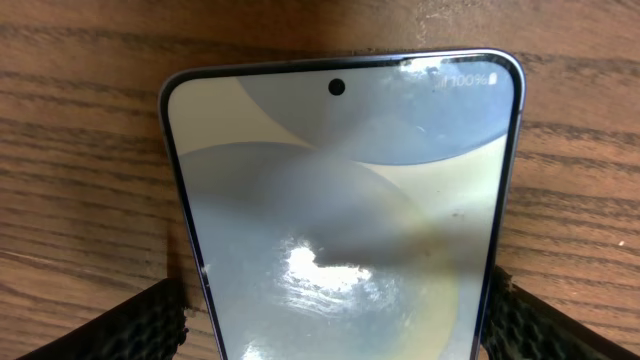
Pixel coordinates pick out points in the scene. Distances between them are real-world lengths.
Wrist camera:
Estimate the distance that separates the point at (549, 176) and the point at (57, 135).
The distance separating the point at (549, 176) and the point at (57, 135) is roughly 124 millimeters.
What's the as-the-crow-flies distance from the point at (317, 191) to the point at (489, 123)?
The distance from the point at (317, 191) to the point at (489, 123) is 42 millimeters.
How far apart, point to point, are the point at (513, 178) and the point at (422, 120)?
The direct distance between the point at (513, 178) and the point at (422, 120) works out to 32 millimeters.
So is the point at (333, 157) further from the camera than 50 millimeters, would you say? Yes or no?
Yes.
